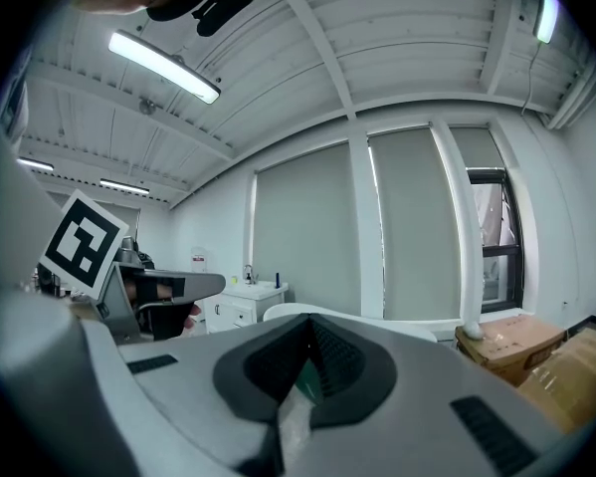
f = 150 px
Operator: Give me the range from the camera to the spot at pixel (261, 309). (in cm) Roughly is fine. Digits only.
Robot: 133
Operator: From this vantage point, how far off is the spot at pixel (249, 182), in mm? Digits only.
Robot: 2329
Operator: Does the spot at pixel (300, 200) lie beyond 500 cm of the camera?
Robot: no
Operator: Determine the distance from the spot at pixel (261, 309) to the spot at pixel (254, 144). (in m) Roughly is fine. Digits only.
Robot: 2.20
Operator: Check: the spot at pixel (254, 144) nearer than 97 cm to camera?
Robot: no
